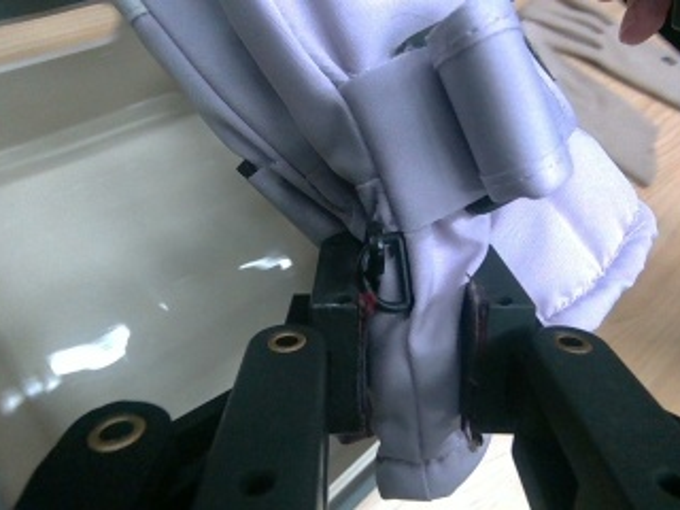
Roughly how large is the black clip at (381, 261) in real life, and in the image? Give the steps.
Actual size ≈ 1.6 cm
Edges: (377, 223), (388, 312)
Apparent size = √((388 − 377)² + (312 − 223)²) = 90 px
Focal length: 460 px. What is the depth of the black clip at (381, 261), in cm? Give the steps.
Depth = focal length × actual size / apparent size = 460 × 1.6 / 90 = 8.2 cm
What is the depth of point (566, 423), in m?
0.06
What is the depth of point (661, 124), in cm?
45.9
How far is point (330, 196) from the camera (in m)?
0.09
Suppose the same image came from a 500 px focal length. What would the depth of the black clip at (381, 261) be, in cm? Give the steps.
Depth = focal length × actual size / apparent size = 500 × 1.6 / 90 = 8.9 cm
